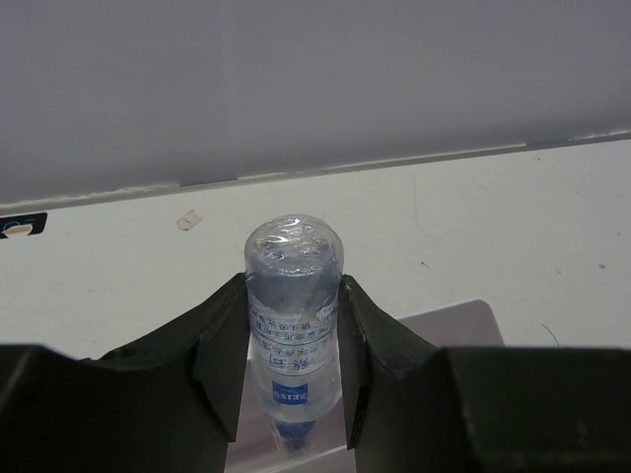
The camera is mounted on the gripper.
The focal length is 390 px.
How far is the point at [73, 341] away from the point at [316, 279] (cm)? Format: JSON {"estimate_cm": 30.1}
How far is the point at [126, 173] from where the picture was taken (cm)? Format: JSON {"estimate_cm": 47.5}
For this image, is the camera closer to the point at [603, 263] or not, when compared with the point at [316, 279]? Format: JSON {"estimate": false}
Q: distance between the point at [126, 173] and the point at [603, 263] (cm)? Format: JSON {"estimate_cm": 57.0}
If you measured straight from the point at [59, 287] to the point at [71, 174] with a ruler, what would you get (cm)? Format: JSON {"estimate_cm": 15.5}
